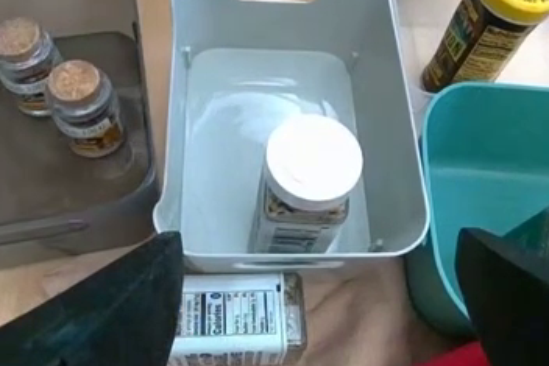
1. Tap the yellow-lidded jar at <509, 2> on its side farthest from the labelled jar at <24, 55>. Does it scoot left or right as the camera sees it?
left
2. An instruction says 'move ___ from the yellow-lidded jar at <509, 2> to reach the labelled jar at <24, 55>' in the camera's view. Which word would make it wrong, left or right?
right
